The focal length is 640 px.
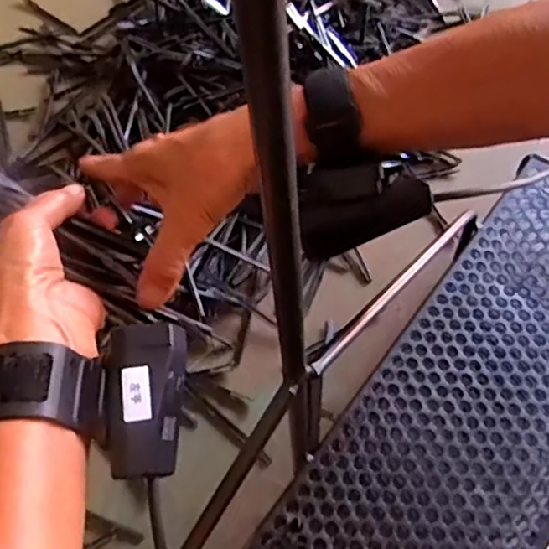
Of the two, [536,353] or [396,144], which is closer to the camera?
[396,144]

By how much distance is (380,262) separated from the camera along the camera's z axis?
56.0 centimetres

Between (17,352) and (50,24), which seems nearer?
(17,352)

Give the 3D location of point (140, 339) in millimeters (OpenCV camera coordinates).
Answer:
(-63, 30, 309)

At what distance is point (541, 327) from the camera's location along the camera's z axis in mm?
442

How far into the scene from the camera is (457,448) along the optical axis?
0.41 meters

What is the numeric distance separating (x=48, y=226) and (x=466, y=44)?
23.5 cm

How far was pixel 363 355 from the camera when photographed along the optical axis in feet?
1.79

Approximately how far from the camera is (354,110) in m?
0.31

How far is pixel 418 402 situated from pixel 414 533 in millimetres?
80

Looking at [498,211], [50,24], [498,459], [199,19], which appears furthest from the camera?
[50,24]

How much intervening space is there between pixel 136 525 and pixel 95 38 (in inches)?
20.02

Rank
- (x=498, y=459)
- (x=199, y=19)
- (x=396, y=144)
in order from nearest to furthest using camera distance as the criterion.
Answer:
(x=396, y=144), (x=498, y=459), (x=199, y=19)

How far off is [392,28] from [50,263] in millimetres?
494

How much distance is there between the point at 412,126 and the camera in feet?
1.03

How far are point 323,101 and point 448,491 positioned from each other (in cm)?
24.7

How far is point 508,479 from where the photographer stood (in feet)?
1.30

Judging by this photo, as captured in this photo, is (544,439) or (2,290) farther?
(544,439)

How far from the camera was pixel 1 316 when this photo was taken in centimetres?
31.3

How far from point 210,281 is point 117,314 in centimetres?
18.0

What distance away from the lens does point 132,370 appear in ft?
1.00

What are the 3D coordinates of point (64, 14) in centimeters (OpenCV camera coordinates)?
(-24.1, -29.9, 73.7)

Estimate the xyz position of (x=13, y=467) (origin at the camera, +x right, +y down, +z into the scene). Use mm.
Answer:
(-107, 79, 273)
